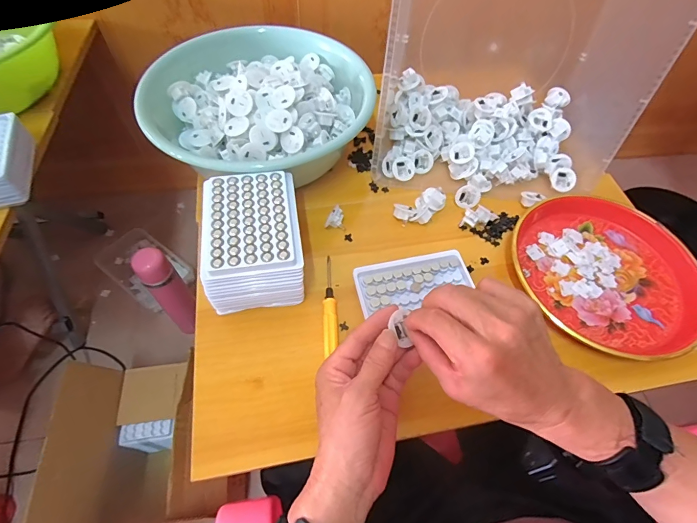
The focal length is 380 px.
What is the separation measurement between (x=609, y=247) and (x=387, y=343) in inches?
13.99

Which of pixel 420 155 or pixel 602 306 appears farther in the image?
pixel 420 155

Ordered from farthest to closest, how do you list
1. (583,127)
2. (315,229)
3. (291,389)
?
(583,127) → (315,229) → (291,389)

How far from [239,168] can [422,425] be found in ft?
1.150

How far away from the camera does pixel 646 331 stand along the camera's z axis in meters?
0.426

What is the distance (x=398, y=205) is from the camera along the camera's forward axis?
1.612 ft

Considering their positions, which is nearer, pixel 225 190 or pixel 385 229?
pixel 225 190

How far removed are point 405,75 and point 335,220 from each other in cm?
23.3

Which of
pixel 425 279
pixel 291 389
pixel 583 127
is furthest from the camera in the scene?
pixel 583 127

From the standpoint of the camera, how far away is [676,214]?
3.642 ft

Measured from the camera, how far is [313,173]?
1.719 feet

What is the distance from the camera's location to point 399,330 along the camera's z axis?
1.090 ft

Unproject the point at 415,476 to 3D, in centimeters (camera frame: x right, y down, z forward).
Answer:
(7.2, 23.2, 40.6)

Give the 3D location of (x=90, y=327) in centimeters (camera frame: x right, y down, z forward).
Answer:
(-59.5, 15.2, 87.1)

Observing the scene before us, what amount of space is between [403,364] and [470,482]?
18.1 centimetres

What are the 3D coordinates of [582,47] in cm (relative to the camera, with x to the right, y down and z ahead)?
(30.8, -28.1, 49.5)

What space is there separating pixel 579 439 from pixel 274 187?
0.350 m

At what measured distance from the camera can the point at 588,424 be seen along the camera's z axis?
0.903 ft

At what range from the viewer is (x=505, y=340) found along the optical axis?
260 mm

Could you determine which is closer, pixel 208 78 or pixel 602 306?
pixel 602 306

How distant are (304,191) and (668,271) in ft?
1.538

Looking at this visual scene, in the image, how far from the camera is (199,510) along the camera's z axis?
0.563m

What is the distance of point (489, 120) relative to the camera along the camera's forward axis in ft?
1.734
